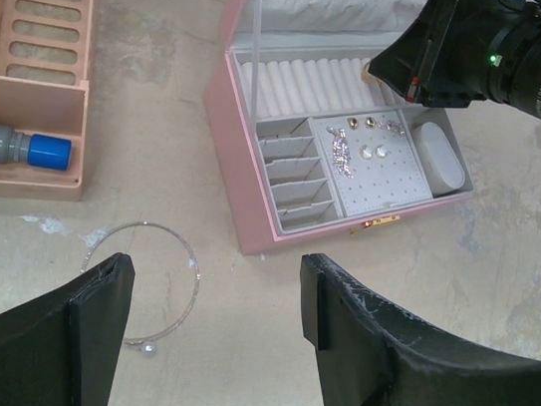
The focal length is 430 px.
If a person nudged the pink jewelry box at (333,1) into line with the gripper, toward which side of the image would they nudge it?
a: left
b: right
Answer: a: left
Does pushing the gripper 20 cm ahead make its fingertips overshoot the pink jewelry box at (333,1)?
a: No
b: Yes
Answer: a: No
